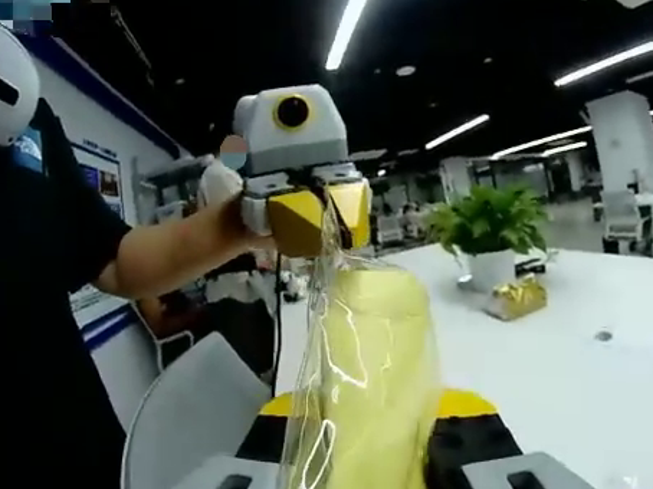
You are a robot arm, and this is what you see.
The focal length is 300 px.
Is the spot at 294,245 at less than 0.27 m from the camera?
Yes
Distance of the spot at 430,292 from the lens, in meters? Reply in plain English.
Seen from the camera, the spot at 430,292 lies at a depth of 0.974 m.
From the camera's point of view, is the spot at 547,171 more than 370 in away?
No
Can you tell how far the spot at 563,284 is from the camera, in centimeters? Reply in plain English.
The estimated depth of the spot at 563,284 from the camera is 66.9 cm.
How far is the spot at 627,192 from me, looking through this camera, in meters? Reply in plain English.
From the lens, the spot at 627,192 is about 1.811 m away.
